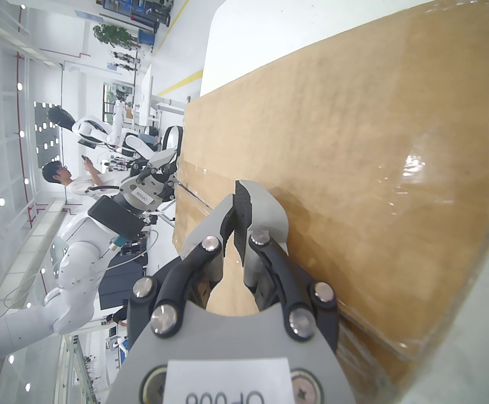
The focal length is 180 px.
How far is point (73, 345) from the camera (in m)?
4.627
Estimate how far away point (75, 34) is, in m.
5.344
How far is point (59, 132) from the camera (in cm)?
590.9
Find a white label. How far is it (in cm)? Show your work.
Location: (138, 193)
Edge pixels: (134, 189), (151, 202)
Apparent span = √((151 - 134)² + (202 - 189)²) = 21 px
True span ≈ 3.6 cm
Depth = focal length · true span / apparent span = 180 · 3.6 / 21 = 30.9 cm
